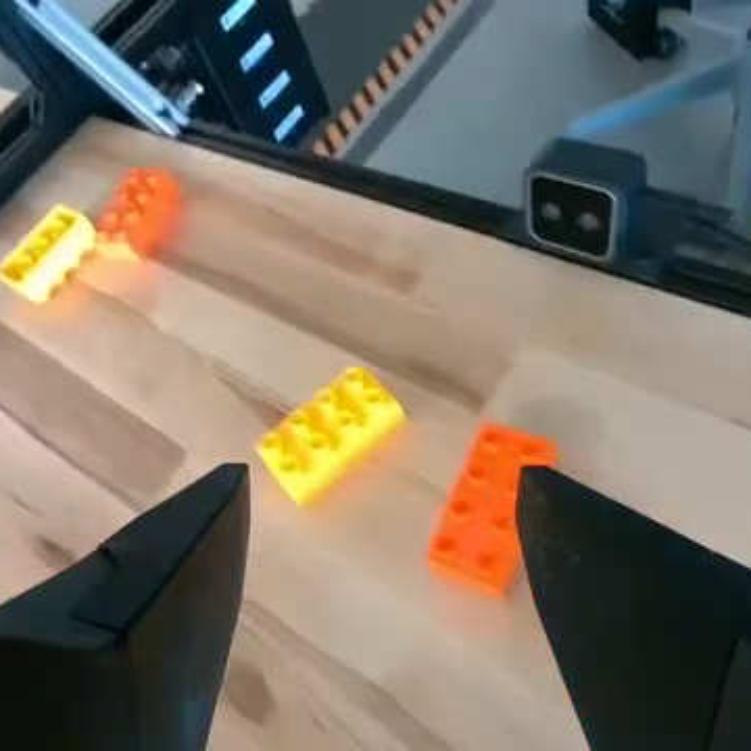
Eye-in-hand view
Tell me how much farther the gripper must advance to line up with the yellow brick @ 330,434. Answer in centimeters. 18.2 centimeters.
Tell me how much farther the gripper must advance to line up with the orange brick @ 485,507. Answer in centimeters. 13.5 centimeters.
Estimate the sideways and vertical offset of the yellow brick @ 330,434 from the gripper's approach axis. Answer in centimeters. Left 1.2 centimeters; down 7.1 centimeters.
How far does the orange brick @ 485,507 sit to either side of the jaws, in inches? Right 1.9 inches.
